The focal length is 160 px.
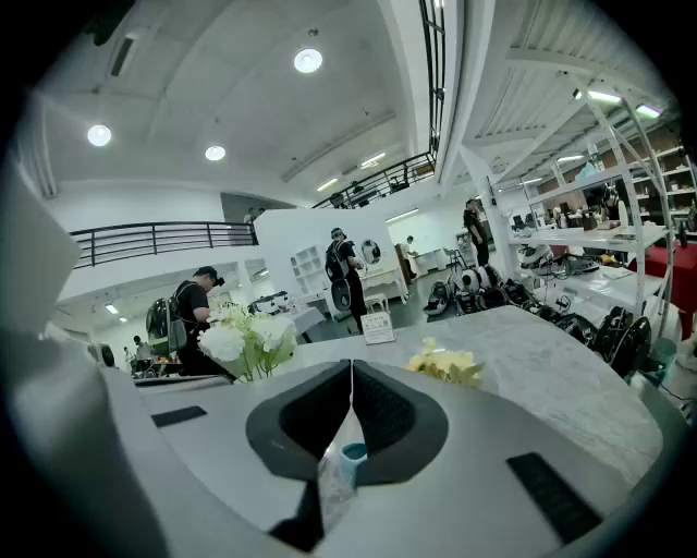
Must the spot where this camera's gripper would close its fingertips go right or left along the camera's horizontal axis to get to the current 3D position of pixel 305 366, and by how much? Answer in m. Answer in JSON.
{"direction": "left", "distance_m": 0.181}

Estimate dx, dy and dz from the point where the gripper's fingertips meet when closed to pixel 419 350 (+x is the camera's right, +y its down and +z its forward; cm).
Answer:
(21.9, 16.5, 36.9)

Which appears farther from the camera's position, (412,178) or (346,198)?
(346,198)

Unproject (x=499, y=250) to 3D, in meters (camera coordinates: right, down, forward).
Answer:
(2.259, -0.478, 2.017)

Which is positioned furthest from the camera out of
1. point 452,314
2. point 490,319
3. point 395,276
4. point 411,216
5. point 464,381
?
point 411,216

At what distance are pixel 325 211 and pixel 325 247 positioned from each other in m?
0.918

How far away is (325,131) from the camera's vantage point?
4.001 meters

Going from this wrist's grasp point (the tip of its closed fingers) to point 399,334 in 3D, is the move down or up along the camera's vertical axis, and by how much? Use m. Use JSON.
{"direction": "down", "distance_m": 0.159}

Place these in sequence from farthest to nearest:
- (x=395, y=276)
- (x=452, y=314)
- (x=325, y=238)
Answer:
(x=325, y=238), (x=395, y=276), (x=452, y=314)

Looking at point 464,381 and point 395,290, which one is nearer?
point 464,381

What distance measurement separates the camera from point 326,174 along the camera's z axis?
5.493 meters

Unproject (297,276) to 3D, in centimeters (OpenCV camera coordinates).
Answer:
(-141.5, -12.3, 412.9)

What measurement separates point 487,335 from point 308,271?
3.969 metres

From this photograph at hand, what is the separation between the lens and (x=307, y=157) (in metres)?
4.929

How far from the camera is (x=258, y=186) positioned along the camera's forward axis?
484.1 centimetres

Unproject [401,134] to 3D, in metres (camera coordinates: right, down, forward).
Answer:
(1.653, -4.975, 4.370)

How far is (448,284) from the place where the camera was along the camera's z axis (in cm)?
246.0

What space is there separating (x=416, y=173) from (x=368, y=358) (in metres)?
5.445

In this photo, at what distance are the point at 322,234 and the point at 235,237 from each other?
281.6cm

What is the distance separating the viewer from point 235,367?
0.181 m

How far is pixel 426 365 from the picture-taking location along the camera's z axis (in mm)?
291

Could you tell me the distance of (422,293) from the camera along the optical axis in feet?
11.365

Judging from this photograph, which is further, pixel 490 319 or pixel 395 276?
pixel 395 276

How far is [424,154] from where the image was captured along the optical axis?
13.017ft

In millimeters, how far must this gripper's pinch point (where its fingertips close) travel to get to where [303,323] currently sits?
1673

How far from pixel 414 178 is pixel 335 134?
290.3 centimetres

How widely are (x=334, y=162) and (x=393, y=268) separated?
4603mm
